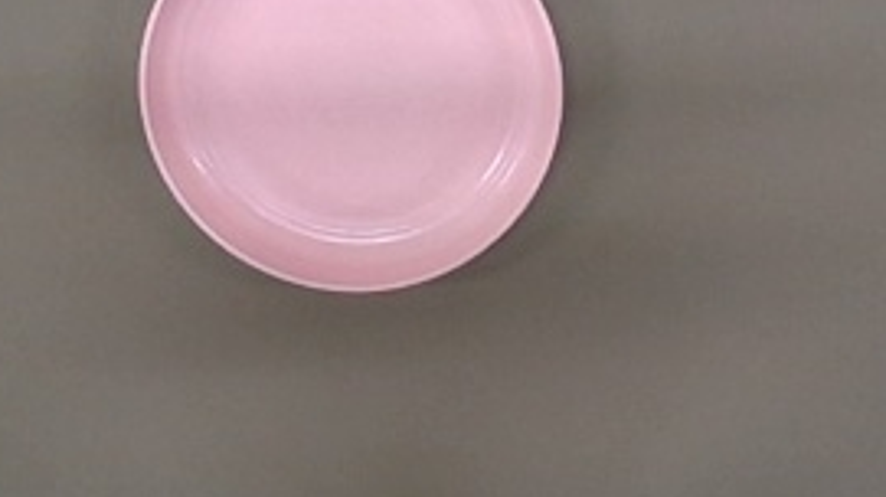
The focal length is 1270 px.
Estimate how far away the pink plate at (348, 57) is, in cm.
59.2
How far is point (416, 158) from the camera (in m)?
0.62
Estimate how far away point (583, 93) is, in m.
0.62
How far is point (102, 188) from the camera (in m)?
0.63
